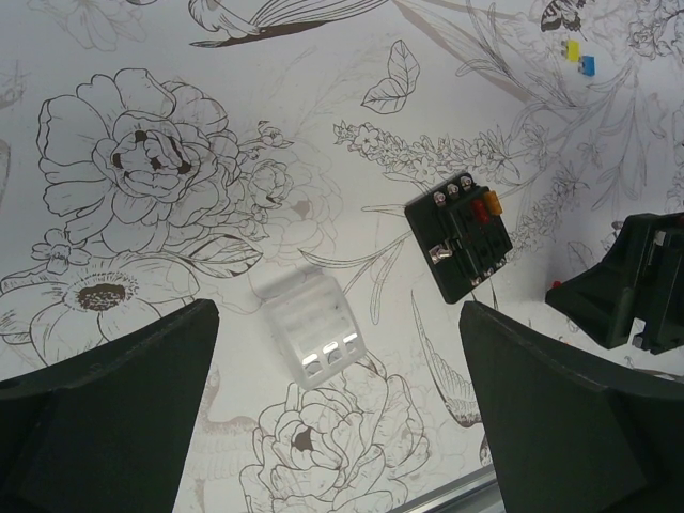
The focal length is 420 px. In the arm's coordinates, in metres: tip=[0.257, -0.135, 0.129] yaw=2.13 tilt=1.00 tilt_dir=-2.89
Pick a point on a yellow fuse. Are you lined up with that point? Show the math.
Yellow fuse: pixel (490, 197)
Going straight down, the gripper lands at: (247, 295)
Error right in the picture ≈ 0.176 m
Error up in the picture ≈ 0.073 m
Picture right, in the arm's axes = (cos(yaw), sin(yaw)) = (cos(2.13), sin(2.13)) = (-0.531, 0.848)
Picture up, in the arm's axes = (-sin(yaw), cos(yaw)) = (-0.848, -0.531)
Move = error right * picture right + error up * picture up = 0.176 * (-0.531, 0.848) + 0.073 * (-0.848, -0.531) = (-0.155, 0.110) m
New position = tip + move = (0.257, -0.135) + (-0.155, 0.110) = (0.102, -0.025) m
Length of the move = sqrt((-0.155)^2 + 0.110^2) = 0.190 m
Lined up (within 0.02 m)? 0.190 >= 0.02, so no
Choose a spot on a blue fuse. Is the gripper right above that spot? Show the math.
Blue fuse: pixel (588, 66)
Going straight down, the gripper lands at: (247, 295)
Error right in the picture ≈ 0.335 m
Error up in the picture ≈ 0.222 m
Picture right, in the arm's axes = (cos(yaw), sin(yaw)) = (cos(2.13), sin(2.13)) = (-0.531, 0.848)
Picture up, in the arm's axes = (-sin(yaw), cos(yaw)) = (-0.848, -0.531)
Move = error right * picture right + error up * picture up = 0.335 * (-0.531, 0.848) + 0.222 * (-0.848, -0.531) = (-0.366, 0.166) m
New position = tip + move = (0.257, -0.135) + (-0.366, 0.166) = (-0.109, 0.031) m
Length of the move = sqrt((-0.366)^2 + 0.166^2) = 0.402 m
Lined up (within 0.02 m)? 0.402 >= 0.02, so no
